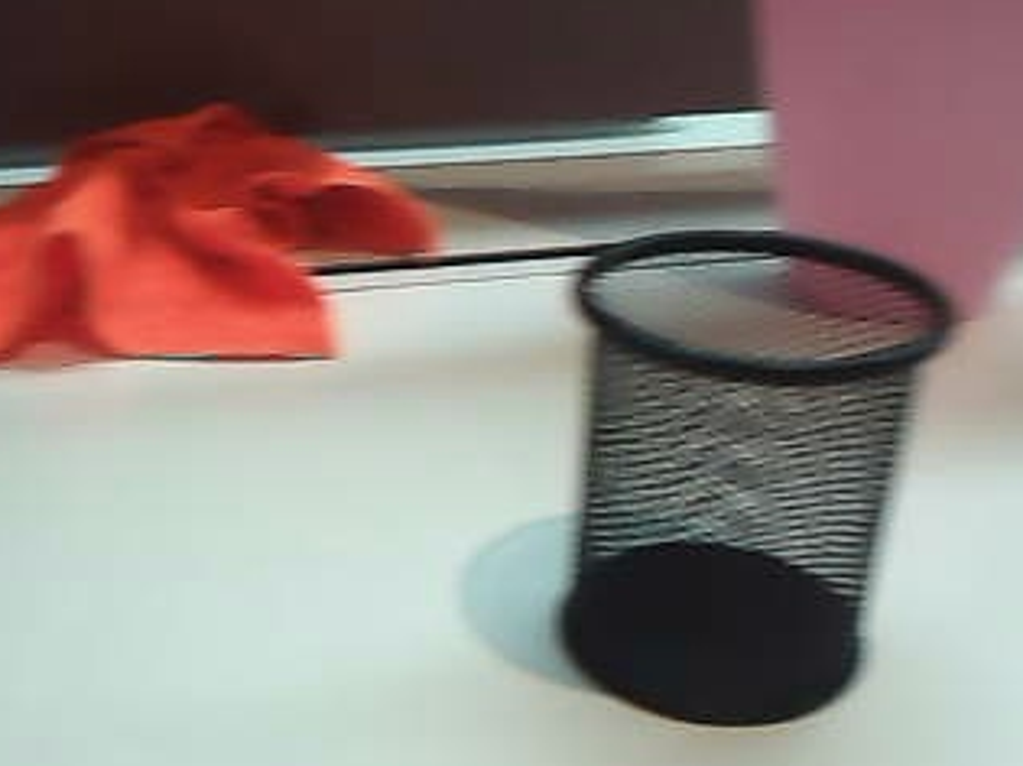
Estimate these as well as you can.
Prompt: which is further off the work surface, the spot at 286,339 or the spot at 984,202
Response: The spot at 984,202.

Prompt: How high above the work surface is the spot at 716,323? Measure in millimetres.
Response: 81 millimetres.

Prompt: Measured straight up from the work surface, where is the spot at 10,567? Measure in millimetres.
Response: 0 millimetres.

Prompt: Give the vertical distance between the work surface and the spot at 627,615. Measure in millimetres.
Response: 21 millimetres.

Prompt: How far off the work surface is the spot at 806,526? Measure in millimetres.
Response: 53 millimetres.

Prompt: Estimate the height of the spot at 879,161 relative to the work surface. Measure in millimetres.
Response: 65 millimetres.

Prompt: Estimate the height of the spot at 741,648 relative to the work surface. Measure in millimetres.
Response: 19 millimetres.

